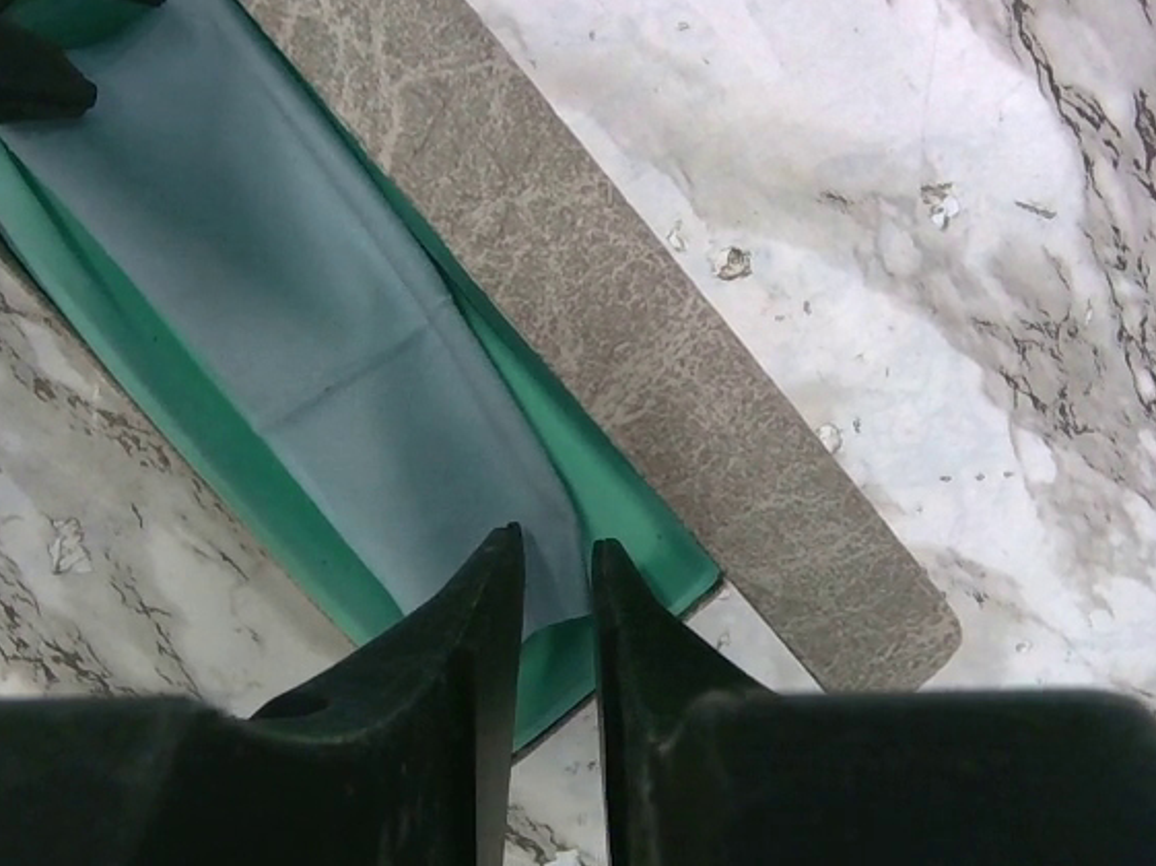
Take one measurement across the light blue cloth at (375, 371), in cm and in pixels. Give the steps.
Actual span ≈ 13.6 cm
Endpoints: (98, 46), (581, 613)
Apparent span = √((581 − 98)² + (613 − 46)²) = 745 px
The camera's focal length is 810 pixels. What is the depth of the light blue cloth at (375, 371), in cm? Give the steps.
Distance from the camera = focal length × actual span ÷ apparent span = 810 × 13.6 ÷ 745 = 14.8 cm
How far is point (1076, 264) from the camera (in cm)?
17.0
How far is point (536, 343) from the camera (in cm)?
8.0
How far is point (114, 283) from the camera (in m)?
0.14
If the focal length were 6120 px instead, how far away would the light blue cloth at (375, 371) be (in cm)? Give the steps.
Distance from the camera = focal length × actual span ÷ apparent span = 6120 × 13.6 ÷ 745 = 111.7 cm
